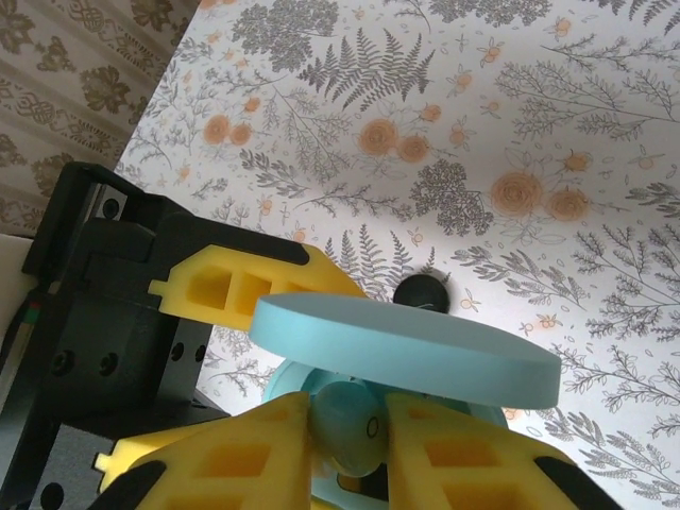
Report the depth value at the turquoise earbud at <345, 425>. 8.0 centimetres
